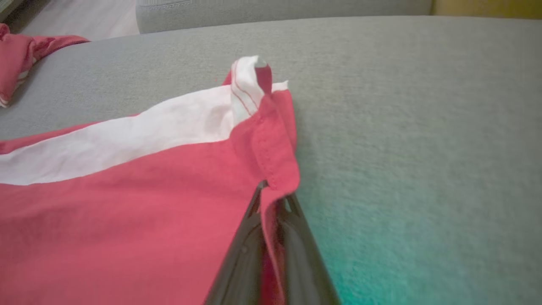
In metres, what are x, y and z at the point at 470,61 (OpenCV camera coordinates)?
(0.153, -0.083, 0.152)

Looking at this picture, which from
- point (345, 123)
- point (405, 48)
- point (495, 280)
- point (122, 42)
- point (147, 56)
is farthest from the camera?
point (122, 42)

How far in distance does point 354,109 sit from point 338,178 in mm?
55

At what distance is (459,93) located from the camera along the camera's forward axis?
5.50 inches

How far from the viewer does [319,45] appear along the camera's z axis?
190 millimetres

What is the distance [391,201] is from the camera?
4.59 inches

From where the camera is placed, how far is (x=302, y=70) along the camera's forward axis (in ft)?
0.580

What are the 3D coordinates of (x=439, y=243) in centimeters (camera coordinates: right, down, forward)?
(8.6, 3.8, 10.4)

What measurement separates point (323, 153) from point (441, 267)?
86 millimetres

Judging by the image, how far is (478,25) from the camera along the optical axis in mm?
172

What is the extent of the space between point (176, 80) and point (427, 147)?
21.9 cm

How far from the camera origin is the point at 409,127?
0.440 feet

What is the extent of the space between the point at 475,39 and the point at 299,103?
0.160 metres

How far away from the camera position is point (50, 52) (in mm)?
320

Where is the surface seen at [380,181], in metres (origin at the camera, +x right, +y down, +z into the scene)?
(0.064, 0.007, 0.122)

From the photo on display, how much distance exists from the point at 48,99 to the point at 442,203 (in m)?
0.407

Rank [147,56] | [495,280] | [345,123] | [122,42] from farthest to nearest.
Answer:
[122,42]
[147,56]
[345,123]
[495,280]

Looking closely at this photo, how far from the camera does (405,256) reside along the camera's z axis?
0.105 meters

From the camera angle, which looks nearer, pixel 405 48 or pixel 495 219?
pixel 495 219

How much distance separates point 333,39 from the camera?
0.191 m

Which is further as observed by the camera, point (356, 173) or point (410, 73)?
point (410, 73)
